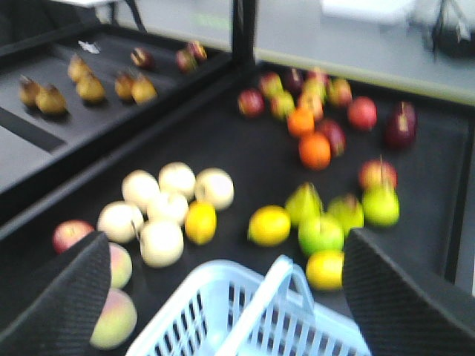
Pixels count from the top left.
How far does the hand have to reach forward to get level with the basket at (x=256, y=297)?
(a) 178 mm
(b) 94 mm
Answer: a
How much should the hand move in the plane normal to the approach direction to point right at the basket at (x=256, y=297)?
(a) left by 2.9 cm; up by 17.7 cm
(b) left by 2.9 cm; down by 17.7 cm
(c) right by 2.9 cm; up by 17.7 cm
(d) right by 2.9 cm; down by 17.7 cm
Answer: d
